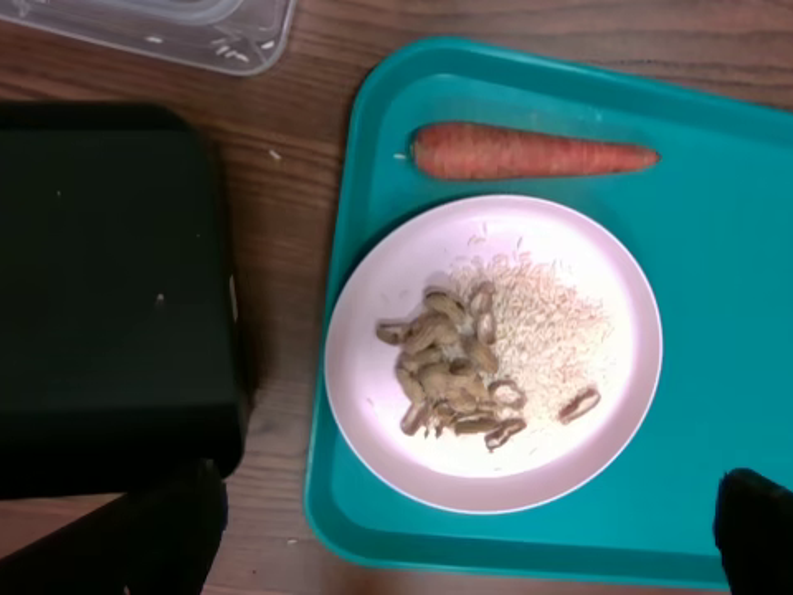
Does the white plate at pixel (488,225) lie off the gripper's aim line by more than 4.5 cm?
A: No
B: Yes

A

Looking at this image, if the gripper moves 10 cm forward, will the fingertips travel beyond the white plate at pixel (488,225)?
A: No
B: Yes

A

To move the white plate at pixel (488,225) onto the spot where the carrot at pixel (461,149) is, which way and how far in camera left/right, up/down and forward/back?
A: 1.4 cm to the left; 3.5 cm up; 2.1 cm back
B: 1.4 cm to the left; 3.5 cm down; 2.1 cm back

A

